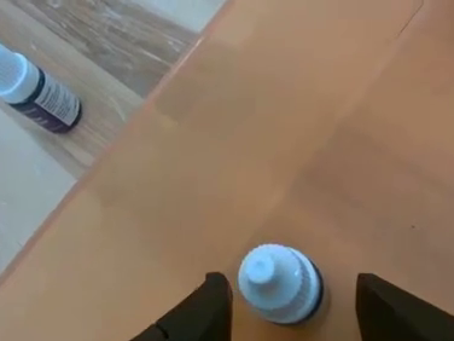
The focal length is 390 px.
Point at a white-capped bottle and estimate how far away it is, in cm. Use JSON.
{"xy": [16, 80], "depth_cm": 13.9}
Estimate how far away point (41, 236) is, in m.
0.156
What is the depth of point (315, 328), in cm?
11.8
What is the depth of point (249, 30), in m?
0.157
